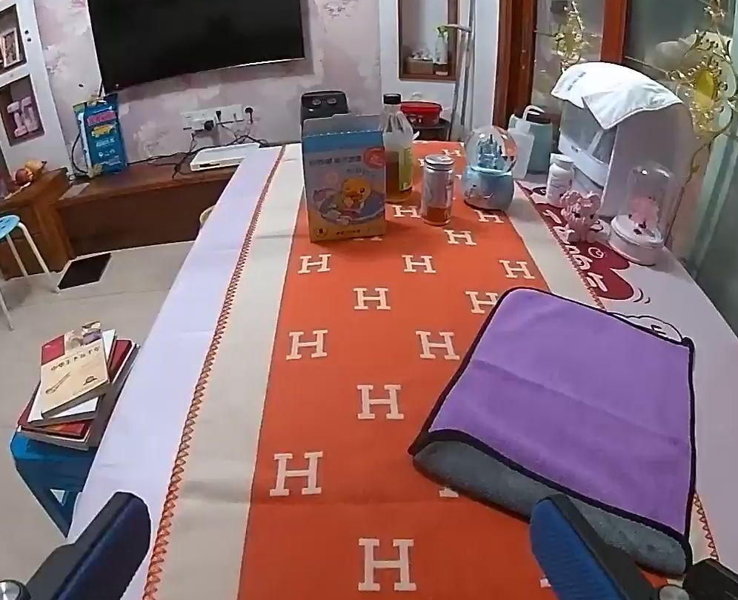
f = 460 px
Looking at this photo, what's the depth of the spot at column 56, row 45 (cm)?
183.6 centimeters.
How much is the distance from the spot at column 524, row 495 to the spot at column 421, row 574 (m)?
0.115 meters.
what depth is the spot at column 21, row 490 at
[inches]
43.0 inches.
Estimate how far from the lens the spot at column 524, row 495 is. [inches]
14.1 inches.
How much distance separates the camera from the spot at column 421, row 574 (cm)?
31.3 centimeters.
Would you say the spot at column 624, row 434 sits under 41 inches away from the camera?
Yes.
